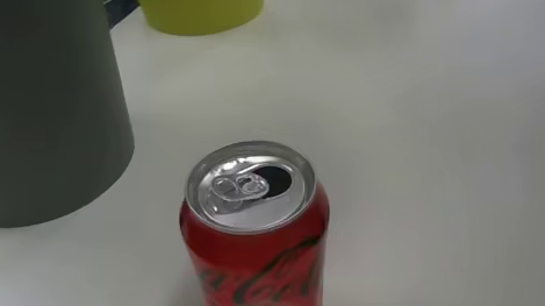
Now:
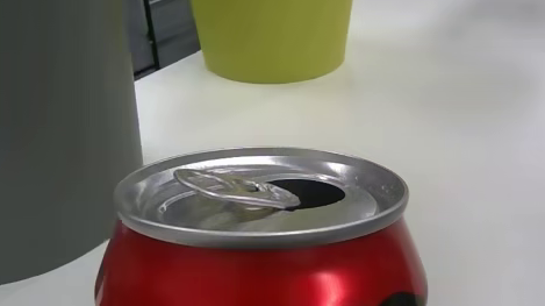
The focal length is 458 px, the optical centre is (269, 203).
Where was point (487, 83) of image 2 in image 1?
[379, 13]
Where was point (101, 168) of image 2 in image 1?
[105, 128]
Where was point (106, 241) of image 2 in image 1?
[115, 180]
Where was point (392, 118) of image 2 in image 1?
[307, 54]
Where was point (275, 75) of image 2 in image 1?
[209, 26]
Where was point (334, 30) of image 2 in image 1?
out of view
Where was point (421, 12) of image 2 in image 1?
out of view
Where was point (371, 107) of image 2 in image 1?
[290, 46]
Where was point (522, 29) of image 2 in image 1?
out of view
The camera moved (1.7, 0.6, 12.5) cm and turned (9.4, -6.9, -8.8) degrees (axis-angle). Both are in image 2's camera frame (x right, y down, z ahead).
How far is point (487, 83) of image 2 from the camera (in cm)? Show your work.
Same point in image 1: (379, 13)
Lens distortion: small
Without the rotation = (379, 13) rotated by (-9.4, 6.9, 8.8) degrees = (454, 113)
Disparity in x = 454 - 487 = -33 px
Pixels from centre = 454 - 269 = 185 px
Depth = (focal length * move right - pixels from centre * move ahead) / disparity = (458 * 1.7 - 185 * 12.5) / (-33) = (778.6 - 2312.5) / (-33) = -1533.9 / (-33) = 46.5 cm
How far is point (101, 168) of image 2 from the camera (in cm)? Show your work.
Same point in image 1: (105, 128)
Lens distortion: small
Without the rotation = (105, 128) rotated by (-9.4, 6.9, 8.8) degrees = (174, 186)
Disparity in x = 174 - 101 = 73 px
Pixels from centre = 174 - 269 = -95 px
Depth = (focal length * move right - pixels from centre * move ahead) / disparity = (458 * 1.7 - (-95) * 12.5) / 73 = (778.6 - (-1187.5)) / 73 = 1966.1 / 73 = 26.9 cm
